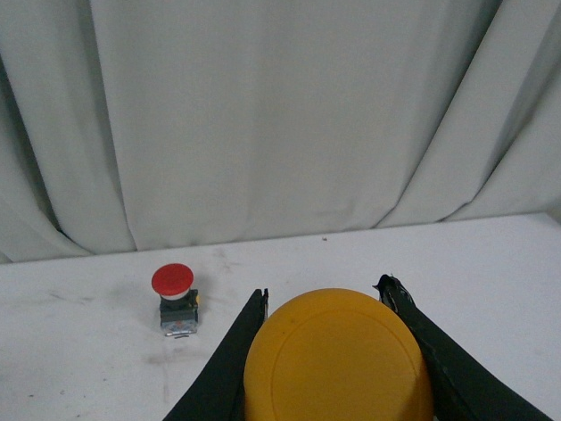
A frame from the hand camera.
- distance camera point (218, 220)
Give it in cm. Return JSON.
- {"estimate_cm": 42.9}
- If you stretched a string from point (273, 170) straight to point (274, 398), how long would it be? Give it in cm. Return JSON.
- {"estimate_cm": 33.2}
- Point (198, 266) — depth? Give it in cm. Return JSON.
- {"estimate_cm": 43.9}
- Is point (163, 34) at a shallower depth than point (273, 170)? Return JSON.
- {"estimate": true}
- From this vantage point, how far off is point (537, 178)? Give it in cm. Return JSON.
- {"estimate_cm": 49.2}
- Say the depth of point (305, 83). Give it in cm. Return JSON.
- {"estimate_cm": 32.3}
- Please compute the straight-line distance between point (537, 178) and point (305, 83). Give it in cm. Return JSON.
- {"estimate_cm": 38.3}
